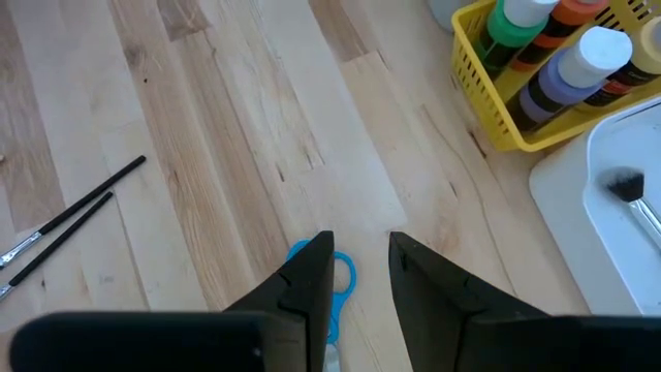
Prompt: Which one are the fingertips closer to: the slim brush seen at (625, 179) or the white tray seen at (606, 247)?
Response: the white tray

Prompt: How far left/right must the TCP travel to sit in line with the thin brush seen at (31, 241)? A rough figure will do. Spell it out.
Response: left: twenty-six centimetres

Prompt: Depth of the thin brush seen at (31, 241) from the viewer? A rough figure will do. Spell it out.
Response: twenty-eight centimetres

